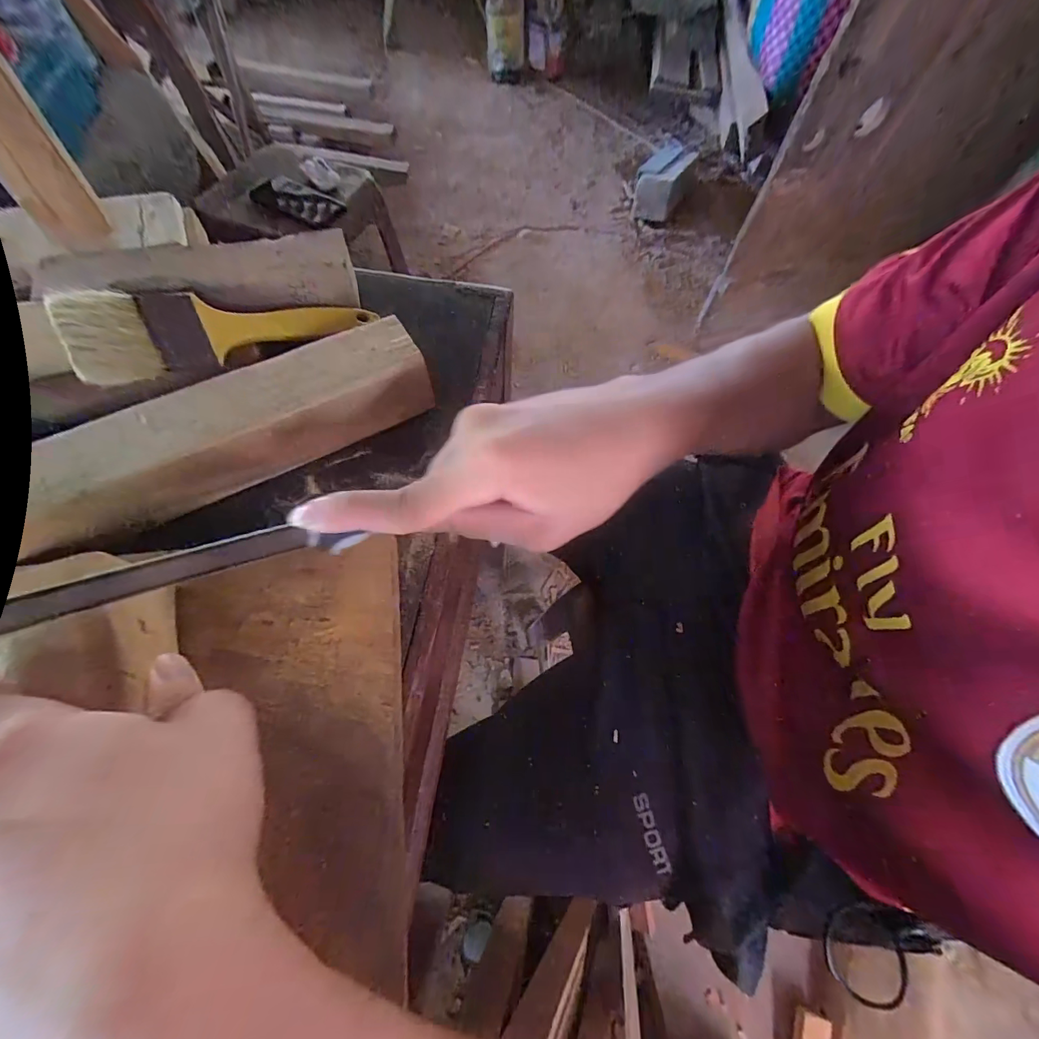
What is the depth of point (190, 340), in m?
0.271
